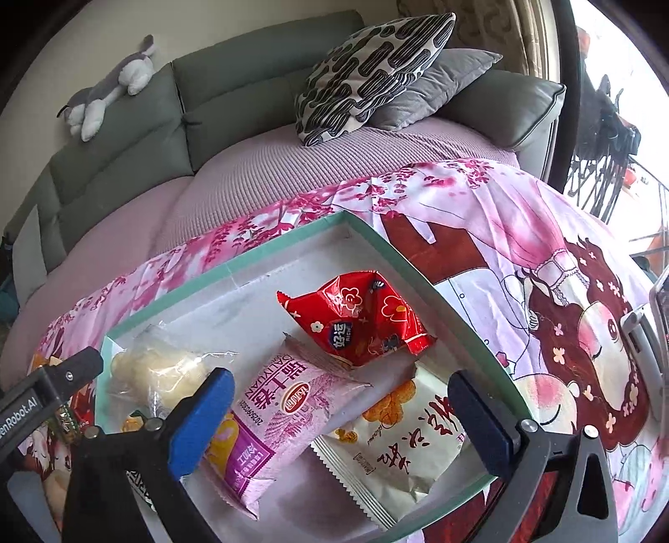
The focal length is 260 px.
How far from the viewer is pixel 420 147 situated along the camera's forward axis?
395mm

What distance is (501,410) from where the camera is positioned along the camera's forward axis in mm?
70

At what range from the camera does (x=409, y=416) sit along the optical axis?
11.8 cm

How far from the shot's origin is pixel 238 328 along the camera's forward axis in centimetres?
20.1

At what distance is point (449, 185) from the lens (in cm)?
28.9

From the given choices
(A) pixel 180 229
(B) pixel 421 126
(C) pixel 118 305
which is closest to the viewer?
(C) pixel 118 305

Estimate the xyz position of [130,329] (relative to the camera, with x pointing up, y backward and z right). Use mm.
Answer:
(-36, -202, -218)

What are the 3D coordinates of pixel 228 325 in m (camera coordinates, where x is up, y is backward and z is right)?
(-0.026, -0.205, -0.095)

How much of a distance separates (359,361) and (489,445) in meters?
0.080

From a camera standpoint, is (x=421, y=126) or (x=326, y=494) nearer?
(x=326, y=494)

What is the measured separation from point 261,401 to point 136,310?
0.247m

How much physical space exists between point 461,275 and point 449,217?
0.281ft

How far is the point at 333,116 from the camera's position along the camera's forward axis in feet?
1.342

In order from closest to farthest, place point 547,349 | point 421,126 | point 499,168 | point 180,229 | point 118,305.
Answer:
point 547,349, point 118,305, point 499,168, point 180,229, point 421,126

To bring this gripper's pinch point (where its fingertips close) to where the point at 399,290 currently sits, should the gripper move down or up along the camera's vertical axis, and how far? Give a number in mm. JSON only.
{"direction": "up", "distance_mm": 40}

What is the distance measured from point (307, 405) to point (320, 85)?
0.560 meters

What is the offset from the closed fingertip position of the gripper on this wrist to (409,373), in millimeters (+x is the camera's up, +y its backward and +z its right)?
(-10, -16, 41)

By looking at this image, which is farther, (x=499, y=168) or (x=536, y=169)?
(x=536, y=169)

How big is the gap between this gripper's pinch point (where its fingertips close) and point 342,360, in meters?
0.008

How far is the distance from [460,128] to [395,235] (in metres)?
0.430

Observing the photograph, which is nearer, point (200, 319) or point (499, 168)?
point (200, 319)

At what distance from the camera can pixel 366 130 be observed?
1.438 ft

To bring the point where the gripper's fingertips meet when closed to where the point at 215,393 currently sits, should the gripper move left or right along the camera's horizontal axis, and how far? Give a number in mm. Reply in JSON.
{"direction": "left", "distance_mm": 51}

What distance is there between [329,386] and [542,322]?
0.164 m

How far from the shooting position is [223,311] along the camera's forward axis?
8.50 inches

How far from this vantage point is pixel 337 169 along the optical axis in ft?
1.197

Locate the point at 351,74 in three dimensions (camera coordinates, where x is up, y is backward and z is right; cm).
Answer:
(42.1, -35.7, 2.2)
